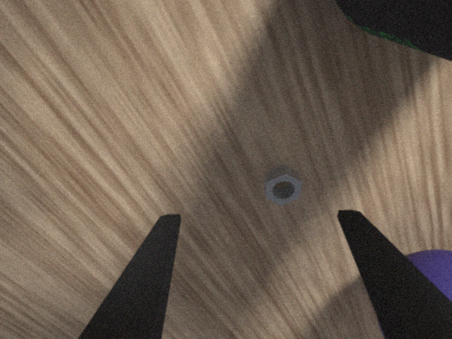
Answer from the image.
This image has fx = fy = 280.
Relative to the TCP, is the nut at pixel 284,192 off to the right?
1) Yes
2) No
1
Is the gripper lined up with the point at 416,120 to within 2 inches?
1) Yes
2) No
2
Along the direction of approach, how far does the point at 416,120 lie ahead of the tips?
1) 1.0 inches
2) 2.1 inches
1
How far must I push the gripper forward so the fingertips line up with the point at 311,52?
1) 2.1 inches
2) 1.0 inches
2
